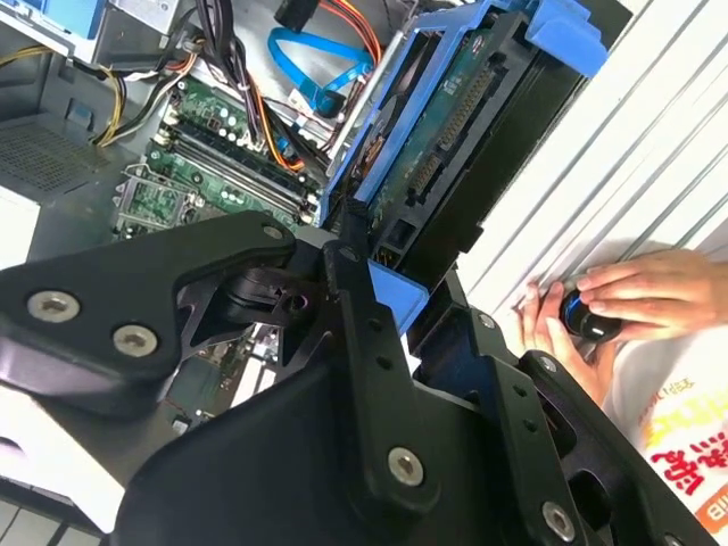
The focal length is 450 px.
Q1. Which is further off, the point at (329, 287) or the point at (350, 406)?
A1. the point at (329, 287)

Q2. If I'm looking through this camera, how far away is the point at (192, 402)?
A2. about 434 mm

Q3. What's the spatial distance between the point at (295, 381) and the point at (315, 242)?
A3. about 51 mm

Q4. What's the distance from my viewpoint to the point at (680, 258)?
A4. about 452 mm

